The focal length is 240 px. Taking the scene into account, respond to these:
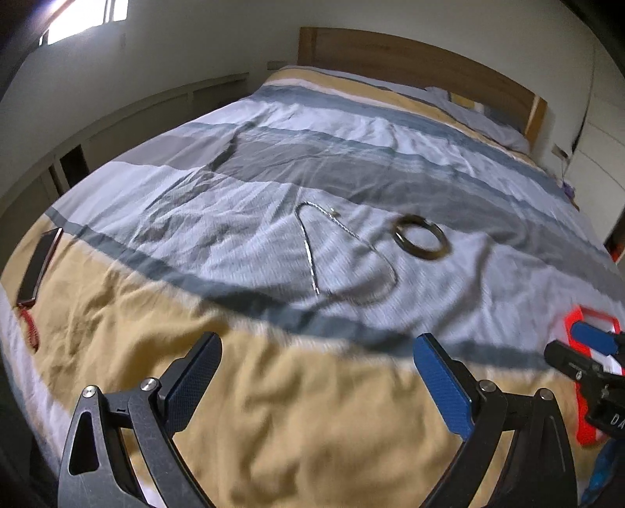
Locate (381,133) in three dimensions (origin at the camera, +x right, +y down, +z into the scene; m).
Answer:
(0.172, -0.354, 0.560)

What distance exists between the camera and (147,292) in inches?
7.48

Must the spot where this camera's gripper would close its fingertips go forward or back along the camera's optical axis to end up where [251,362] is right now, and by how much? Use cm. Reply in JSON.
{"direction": "forward", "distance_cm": 3.7}

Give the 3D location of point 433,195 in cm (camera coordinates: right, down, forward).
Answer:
(19.3, -11.6, 35.5)

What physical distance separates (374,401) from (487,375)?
117mm

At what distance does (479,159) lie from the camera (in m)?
0.608

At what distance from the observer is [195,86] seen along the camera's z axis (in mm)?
1045

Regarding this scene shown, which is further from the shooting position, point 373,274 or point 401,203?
point 401,203

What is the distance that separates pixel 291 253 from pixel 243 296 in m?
0.067

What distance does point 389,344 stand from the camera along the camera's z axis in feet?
0.608

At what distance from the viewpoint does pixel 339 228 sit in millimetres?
272

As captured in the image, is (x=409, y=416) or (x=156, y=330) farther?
(x=156, y=330)

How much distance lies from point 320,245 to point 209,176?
0.221 metres

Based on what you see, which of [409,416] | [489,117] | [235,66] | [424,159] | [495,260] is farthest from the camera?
[235,66]

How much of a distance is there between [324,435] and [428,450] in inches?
3.08

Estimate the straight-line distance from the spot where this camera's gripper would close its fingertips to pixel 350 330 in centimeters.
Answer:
6.9

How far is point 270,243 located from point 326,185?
14.2 centimetres

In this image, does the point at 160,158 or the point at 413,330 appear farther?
the point at 160,158

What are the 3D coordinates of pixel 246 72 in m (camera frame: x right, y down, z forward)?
(-0.571, -1.559, 1.419)

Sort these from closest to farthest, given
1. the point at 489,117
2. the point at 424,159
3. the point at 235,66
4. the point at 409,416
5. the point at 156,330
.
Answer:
the point at 409,416 < the point at 156,330 < the point at 424,159 < the point at 489,117 < the point at 235,66

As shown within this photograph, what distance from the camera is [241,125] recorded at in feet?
1.653

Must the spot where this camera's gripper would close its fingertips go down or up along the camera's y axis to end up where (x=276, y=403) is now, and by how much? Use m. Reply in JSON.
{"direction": "down", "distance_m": 0.062}

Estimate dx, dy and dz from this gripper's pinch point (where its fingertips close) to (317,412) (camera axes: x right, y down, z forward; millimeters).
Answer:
(1, 67, 15)

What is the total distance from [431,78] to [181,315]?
1.796m

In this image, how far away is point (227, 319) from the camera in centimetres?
18.7

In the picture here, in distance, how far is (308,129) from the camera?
0.512 m

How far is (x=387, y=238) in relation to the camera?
271 mm
